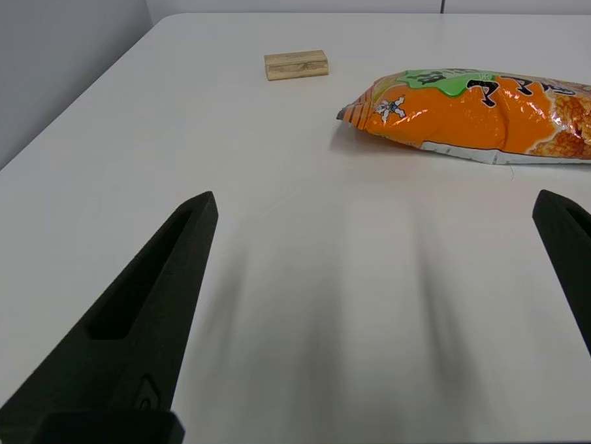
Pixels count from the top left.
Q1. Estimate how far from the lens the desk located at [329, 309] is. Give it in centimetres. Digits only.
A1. 21.2

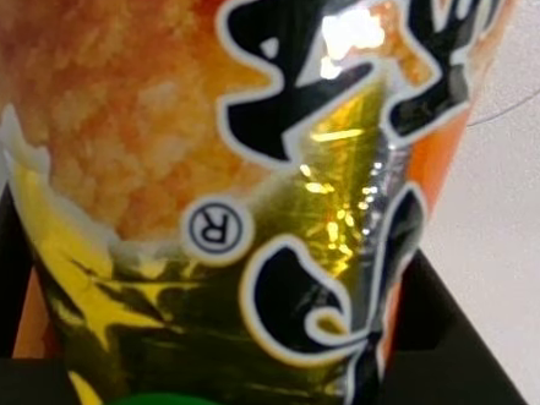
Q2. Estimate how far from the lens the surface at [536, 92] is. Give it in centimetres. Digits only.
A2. 14.7

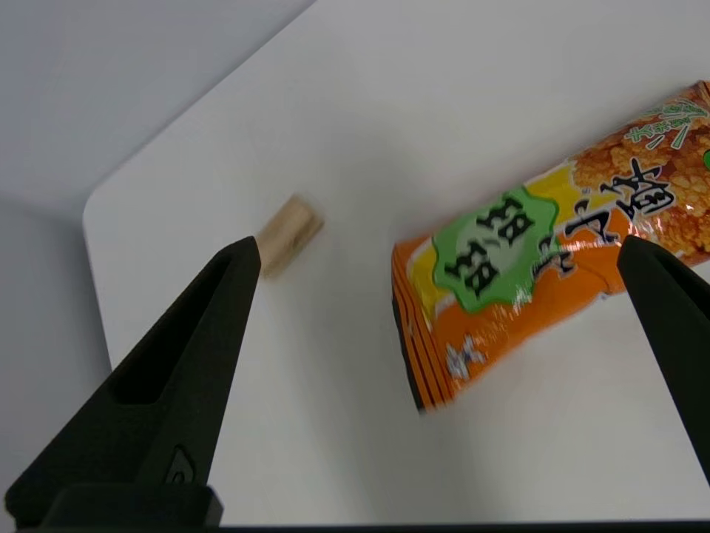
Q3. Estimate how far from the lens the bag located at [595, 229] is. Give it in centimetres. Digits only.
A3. 21.9

